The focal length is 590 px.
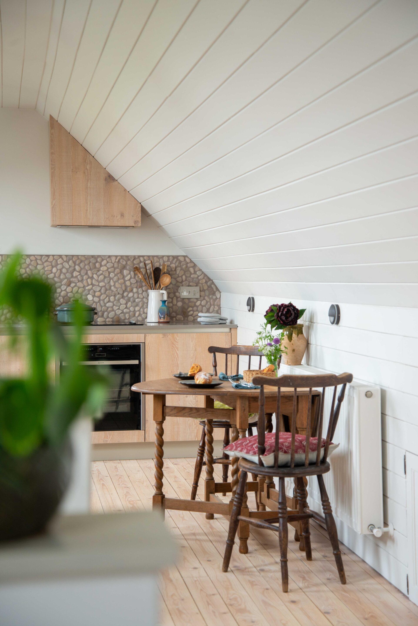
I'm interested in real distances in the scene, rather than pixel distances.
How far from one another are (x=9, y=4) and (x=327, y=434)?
2522 millimetres

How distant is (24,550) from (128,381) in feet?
14.2

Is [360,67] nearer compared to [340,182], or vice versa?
[360,67]

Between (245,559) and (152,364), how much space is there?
2.12m

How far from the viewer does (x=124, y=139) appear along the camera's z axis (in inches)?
155

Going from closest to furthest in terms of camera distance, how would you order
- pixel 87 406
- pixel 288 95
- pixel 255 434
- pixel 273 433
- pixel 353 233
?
1. pixel 87 406
2. pixel 288 95
3. pixel 353 233
4. pixel 273 433
5. pixel 255 434

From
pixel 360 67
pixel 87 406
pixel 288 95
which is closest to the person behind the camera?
pixel 87 406

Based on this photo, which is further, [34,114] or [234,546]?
[34,114]

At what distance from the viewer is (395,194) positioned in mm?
2070

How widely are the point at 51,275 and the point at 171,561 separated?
15.8 ft

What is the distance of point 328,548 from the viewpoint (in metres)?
3.10

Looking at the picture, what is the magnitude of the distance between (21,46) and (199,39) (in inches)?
65.6

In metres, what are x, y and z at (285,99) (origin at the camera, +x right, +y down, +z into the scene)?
(0.28, -0.77, 2.15)

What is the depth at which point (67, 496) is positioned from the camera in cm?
53

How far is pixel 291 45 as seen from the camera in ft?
6.19

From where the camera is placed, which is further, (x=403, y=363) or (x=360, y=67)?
(x=403, y=363)

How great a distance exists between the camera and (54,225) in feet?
15.7

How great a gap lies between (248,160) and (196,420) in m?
2.66

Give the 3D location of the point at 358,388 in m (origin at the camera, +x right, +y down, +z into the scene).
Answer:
(0.69, 0.35, 2.75)

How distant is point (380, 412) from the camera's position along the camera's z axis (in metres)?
2.76

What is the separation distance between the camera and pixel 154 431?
16.0ft

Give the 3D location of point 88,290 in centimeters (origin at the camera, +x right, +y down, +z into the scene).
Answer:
(-107, -20, 525)

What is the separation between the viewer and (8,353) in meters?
0.48
